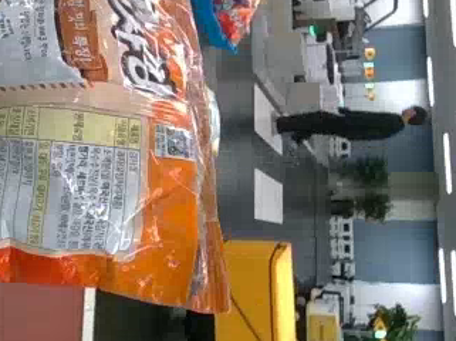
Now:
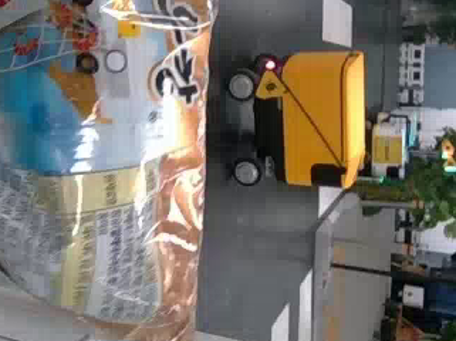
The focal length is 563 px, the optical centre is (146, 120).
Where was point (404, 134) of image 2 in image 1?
[337, 312]
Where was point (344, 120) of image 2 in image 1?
[274, 312]
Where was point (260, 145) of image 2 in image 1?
[192, 332]
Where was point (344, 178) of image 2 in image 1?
out of view
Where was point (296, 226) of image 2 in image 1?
out of view
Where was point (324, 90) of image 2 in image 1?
[254, 281]
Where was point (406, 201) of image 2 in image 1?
out of view
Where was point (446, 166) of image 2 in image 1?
out of view
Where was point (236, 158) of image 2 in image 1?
out of view
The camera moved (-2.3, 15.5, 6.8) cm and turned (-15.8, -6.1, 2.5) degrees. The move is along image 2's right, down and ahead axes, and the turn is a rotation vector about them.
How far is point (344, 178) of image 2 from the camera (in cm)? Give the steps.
Same point in image 1: out of view, so can't triangulate
Depth ≈ 303.2 cm
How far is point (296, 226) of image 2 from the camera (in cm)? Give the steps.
Same point in image 1: out of view, so can't triangulate
Depth ≈ 473.2 cm
